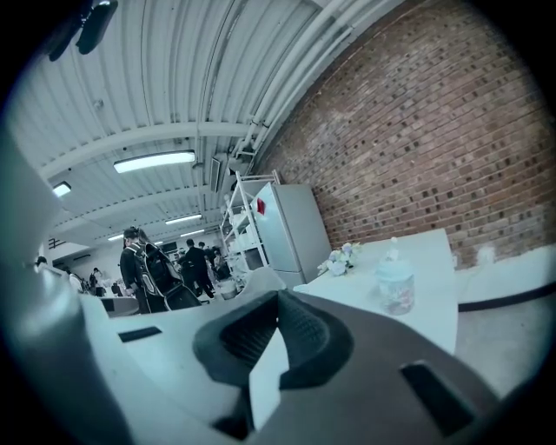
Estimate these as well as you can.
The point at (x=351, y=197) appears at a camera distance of 114.9 cm.
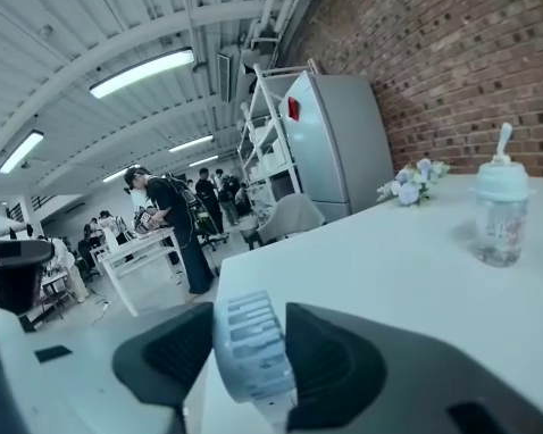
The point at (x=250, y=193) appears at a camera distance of 373.2 cm.
